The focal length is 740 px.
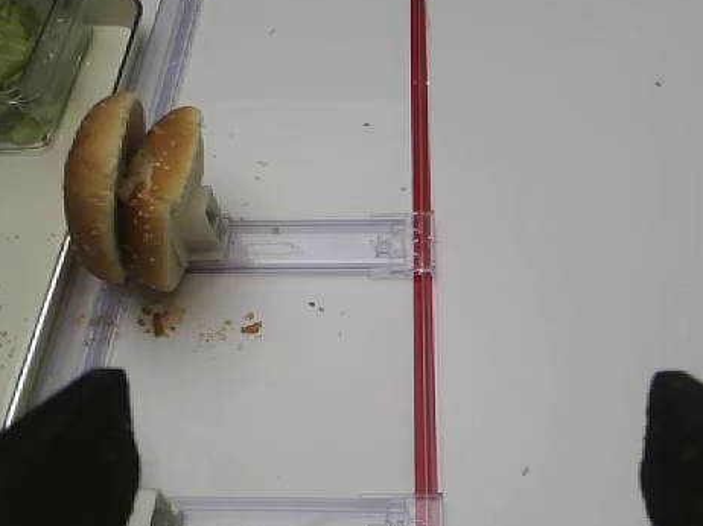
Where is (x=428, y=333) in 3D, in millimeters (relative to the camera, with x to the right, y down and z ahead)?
(39, 36, 376)

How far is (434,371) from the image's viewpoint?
0.36 metres

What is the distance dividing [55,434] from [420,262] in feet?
1.02

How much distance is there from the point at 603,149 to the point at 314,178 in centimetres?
17.4

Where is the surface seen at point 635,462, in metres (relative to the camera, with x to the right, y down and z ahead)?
(0.127, 0.089, 0.333)

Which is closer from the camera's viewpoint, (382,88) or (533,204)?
(533,204)

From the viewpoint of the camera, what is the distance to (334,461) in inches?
13.50

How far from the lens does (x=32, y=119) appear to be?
458 mm

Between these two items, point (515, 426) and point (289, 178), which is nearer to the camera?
point (515, 426)

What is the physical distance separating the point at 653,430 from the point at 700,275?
30.3 cm

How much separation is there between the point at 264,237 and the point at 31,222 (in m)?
0.13

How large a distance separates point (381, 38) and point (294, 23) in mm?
64

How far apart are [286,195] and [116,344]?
0.402ft

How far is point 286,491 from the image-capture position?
33.7 centimetres

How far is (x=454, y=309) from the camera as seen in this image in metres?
0.38

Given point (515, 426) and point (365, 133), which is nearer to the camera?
point (515, 426)

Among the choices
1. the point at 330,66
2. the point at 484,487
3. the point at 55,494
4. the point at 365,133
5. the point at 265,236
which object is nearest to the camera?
the point at 55,494

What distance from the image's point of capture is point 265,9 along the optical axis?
528mm

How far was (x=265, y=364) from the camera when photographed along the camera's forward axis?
0.37m

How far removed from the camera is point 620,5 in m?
0.51

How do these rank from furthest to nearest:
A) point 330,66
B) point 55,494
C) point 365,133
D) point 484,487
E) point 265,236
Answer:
point 330,66
point 365,133
point 265,236
point 484,487
point 55,494

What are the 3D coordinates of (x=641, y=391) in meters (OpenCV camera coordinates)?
(0.138, 0.061, 0.351)

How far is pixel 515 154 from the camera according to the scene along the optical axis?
43.8 centimetres
